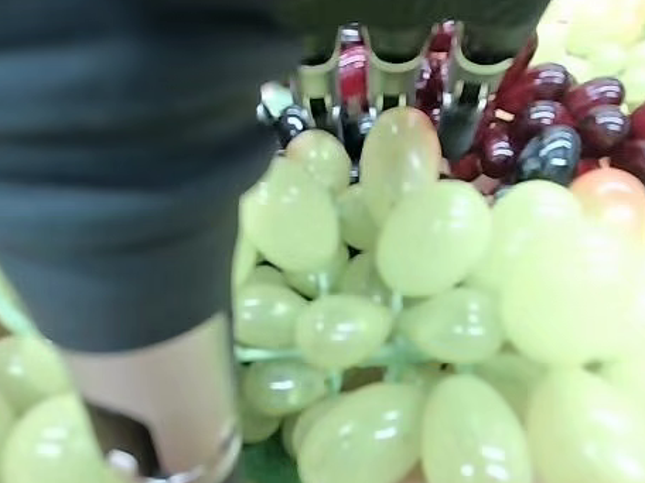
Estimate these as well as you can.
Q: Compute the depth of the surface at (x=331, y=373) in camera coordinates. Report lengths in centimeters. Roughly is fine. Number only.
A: 13
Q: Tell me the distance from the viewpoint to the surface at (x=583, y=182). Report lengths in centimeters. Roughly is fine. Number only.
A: 14
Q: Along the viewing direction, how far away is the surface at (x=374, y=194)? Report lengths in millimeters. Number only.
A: 128
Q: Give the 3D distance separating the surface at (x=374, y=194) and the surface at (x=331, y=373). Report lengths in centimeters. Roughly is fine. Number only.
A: 5
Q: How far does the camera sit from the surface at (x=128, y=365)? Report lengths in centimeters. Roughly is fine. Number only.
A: 6
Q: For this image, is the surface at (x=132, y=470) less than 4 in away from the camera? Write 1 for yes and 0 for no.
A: 1
